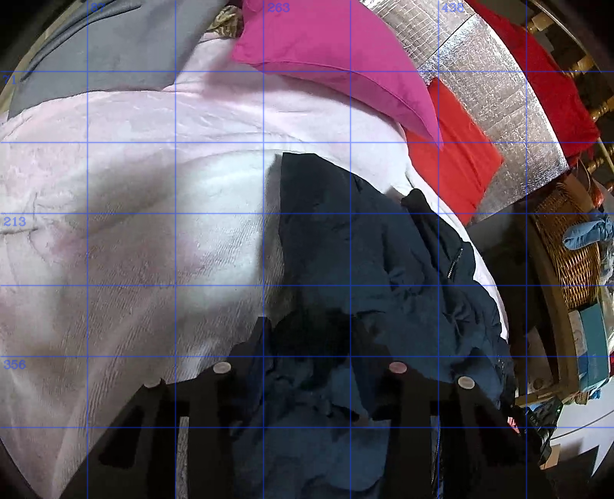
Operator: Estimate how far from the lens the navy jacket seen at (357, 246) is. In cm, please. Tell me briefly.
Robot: 15.8 centimetres from the camera.
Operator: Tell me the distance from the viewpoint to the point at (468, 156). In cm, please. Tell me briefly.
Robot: 58.2 centimetres from the camera.
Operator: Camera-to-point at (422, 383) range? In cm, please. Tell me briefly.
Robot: 6.5 centimetres, roughly.
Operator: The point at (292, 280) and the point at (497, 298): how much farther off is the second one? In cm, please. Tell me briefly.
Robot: Roughly 47.1 centimetres farther from the camera.
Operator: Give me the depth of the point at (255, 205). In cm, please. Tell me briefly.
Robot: 18.1 centimetres.
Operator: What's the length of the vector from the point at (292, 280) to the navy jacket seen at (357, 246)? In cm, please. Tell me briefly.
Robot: It's about 5.2 centimetres.
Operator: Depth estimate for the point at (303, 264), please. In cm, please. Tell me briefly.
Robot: About 14.2 centimetres from the camera.
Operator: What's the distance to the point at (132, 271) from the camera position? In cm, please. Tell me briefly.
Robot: Depth: 10.7 centimetres.
